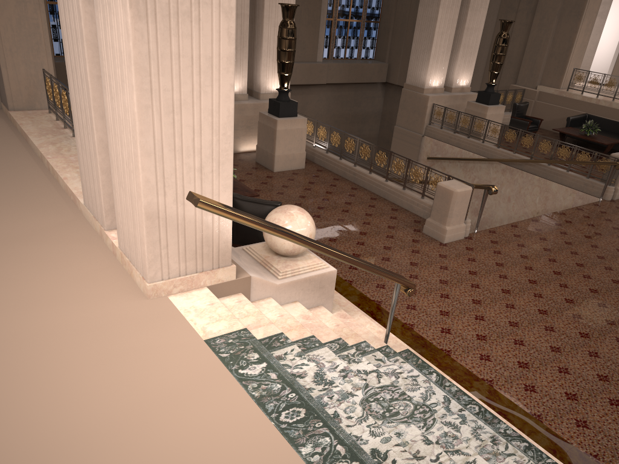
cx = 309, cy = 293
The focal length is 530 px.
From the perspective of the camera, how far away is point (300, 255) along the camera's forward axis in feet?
16.9

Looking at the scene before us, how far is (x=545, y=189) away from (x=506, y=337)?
266 inches

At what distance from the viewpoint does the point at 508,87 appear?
55.2 ft

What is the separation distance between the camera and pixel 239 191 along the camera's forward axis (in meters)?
7.73

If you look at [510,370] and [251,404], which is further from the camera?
[510,370]

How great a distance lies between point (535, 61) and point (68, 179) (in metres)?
14.8

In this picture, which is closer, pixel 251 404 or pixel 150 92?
pixel 251 404

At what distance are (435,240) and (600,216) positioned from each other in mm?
3724

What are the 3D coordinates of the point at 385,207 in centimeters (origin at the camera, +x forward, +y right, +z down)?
(894, 127, -144)

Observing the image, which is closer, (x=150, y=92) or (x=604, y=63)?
(x=150, y=92)

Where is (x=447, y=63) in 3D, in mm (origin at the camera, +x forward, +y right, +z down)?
(13454, 3474, -5813)

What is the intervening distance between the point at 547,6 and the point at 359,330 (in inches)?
573

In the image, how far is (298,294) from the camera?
4.94 m

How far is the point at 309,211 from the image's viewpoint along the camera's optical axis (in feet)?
27.8

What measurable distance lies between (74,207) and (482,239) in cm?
572

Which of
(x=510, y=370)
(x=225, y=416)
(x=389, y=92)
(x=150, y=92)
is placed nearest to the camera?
(x=225, y=416)

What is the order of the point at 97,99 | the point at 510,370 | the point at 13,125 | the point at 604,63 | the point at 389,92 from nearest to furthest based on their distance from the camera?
the point at 97,99 < the point at 510,370 < the point at 13,125 < the point at 604,63 < the point at 389,92

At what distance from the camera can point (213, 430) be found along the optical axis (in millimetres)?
2949

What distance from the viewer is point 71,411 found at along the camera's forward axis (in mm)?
2973

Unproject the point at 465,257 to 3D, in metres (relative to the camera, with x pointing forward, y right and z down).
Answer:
(7.52, 2.20, -0.51)

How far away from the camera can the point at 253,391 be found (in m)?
3.25

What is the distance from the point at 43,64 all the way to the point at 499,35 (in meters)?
9.76

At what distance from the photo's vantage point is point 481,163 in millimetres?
12479
